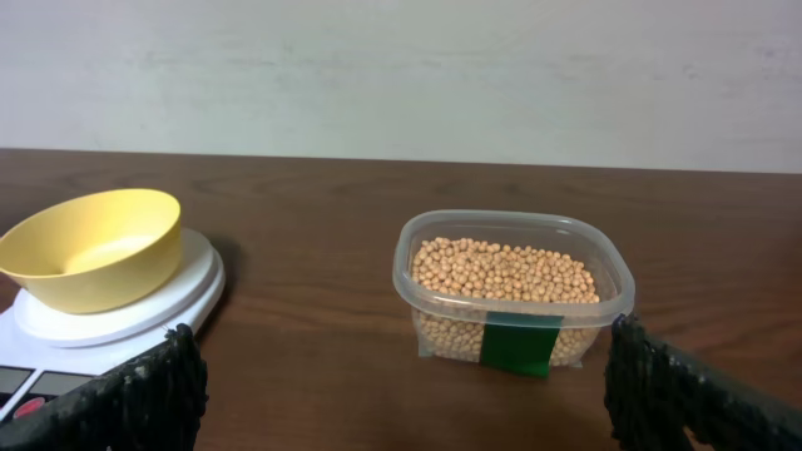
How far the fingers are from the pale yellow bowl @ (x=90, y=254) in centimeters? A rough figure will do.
Roughly 35 centimetres.
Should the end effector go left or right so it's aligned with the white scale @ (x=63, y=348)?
From what I can see, left.
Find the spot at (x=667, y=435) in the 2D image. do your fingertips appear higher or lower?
The fingertips are higher in the 2D image.
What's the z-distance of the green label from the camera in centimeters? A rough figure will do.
It's about 27 centimetres away.
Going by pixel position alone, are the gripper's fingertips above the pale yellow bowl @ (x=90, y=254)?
No.
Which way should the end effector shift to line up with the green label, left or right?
Pretty sure it's right.
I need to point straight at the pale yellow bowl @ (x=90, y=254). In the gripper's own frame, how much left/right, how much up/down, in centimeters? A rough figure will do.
Move 26 centimetres left and 9 centimetres down.
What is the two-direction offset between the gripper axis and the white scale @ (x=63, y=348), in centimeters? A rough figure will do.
Go 24 centimetres left and 13 centimetres down.
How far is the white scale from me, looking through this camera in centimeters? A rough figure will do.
Its depth is about 28 centimetres.
